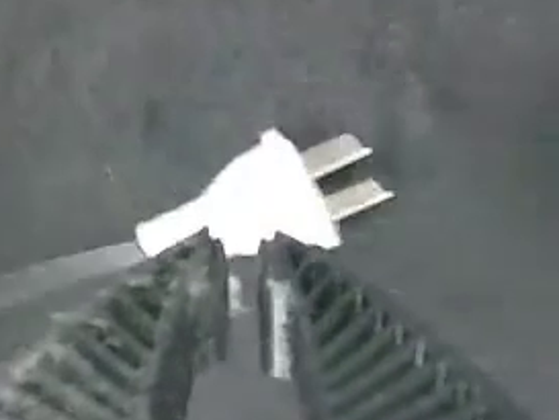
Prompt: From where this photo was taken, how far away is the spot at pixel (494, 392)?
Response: 96 millimetres

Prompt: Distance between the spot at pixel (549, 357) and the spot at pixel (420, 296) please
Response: 33 millimetres

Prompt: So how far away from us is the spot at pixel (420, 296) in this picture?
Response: 210 millimetres

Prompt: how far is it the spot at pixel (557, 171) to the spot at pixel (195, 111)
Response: 80 millimetres

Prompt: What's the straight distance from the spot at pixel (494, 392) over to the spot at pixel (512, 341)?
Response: 121 millimetres

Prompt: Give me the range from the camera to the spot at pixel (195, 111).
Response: 201 millimetres

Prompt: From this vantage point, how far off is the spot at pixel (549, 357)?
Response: 214 millimetres

